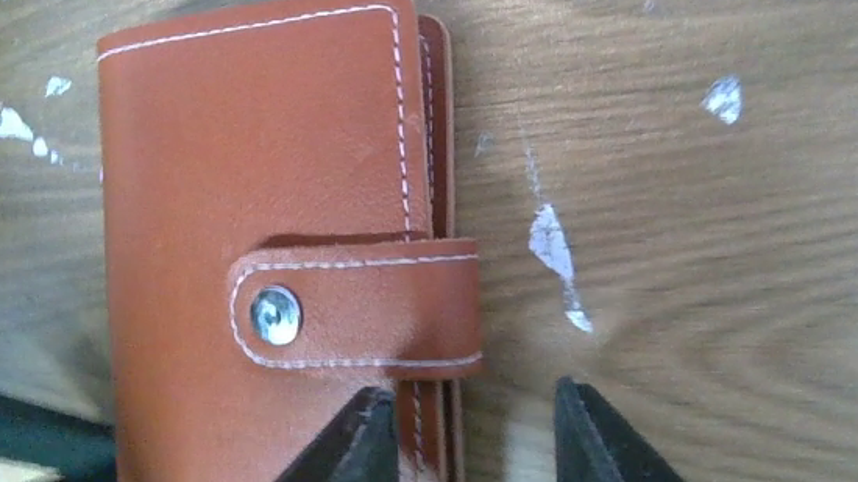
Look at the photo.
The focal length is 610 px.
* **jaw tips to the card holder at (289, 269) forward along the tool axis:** 0.5 inches.
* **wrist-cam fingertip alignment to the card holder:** 1.2 inches to the left; 0.8 inches up.
